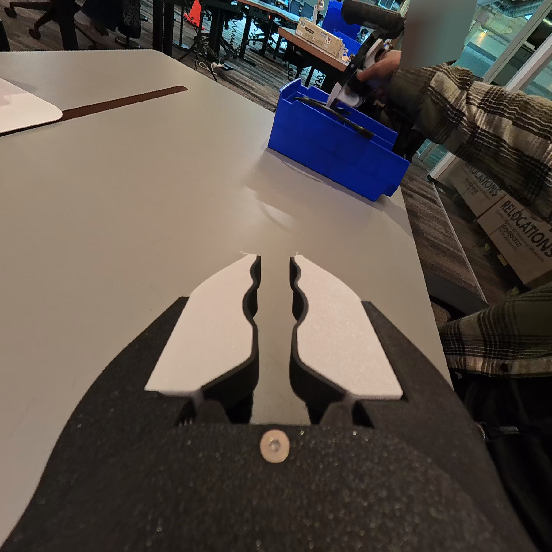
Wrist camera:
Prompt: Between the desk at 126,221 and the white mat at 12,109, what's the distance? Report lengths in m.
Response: The distance is about 0.22 meters.

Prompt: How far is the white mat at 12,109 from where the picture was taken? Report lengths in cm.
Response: I'd say 30 centimeters.

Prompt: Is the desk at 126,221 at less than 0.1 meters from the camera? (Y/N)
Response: N

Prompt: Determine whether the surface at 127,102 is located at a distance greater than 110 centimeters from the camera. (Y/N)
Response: N

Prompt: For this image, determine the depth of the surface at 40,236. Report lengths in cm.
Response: Around 22 centimeters.

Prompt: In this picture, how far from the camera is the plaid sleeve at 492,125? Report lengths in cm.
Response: Looks like 40 centimeters.

